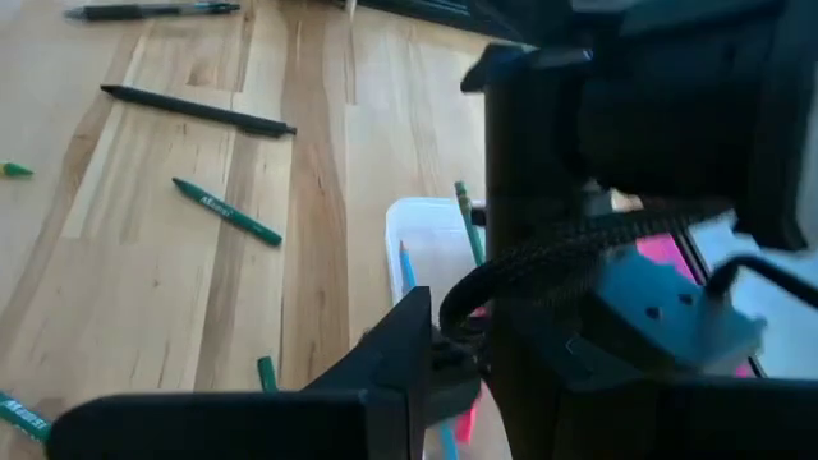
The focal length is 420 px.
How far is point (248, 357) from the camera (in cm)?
24.5
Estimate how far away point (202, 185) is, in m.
0.296
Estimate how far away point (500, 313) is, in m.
0.087
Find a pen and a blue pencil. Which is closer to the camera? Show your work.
Pen: at (231, 215), depth ≈ 28.6 cm
Blue pencil: at (447, 433), depth ≈ 25.5 cm
Comparison: 25.5 < 28.6
Answer: blue pencil
